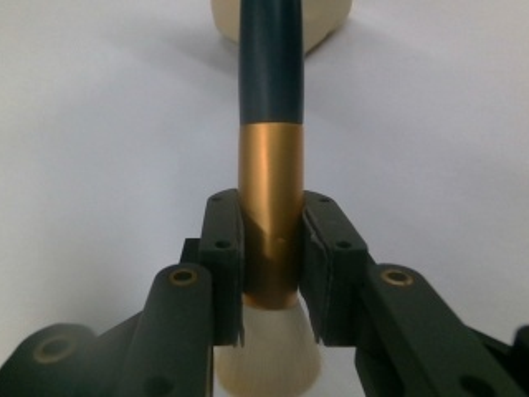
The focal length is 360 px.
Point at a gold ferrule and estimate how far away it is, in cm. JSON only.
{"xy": [271, 196], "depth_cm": 7.5}
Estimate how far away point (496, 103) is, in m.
0.205
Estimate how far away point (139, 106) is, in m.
0.248
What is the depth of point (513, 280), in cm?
15.4
